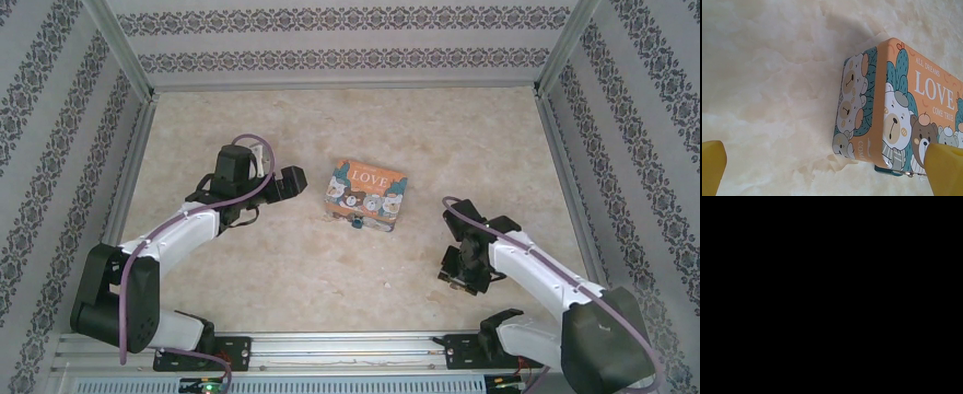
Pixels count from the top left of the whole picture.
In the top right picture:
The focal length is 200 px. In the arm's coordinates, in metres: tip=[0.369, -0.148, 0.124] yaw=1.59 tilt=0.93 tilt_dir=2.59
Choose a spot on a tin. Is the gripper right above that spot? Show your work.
Tin: at (918, 103)
Going straight down, the gripper lands at: (753, 145)
Gap right in the picture ≈ 0.144 m
Gap up in the picture ≈ 0.042 m
Picture right, in the arm's axes = (cos(yaw), sin(yaw)) = (cos(1.59), sin(1.59)) = (-0.019, 1.000)
Picture up, in the arm's axes = (-sin(yaw), cos(yaw)) = (-1.000, -0.019)
Move = gap right × picture right + gap up × picture up = 0.144 × (-0.019, 1.000) + 0.042 × (-1.000, -0.019) = (-0.045, 0.143) m
New position = tip + move = (0.369, -0.148) + (-0.045, 0.143) = (0.324, -0.005) m
Length of the move = √((-0.045)² + 0.143²) = 0.150 m
Lined up (within 0.02 m)? 0.150 ≥ 0.02, so no
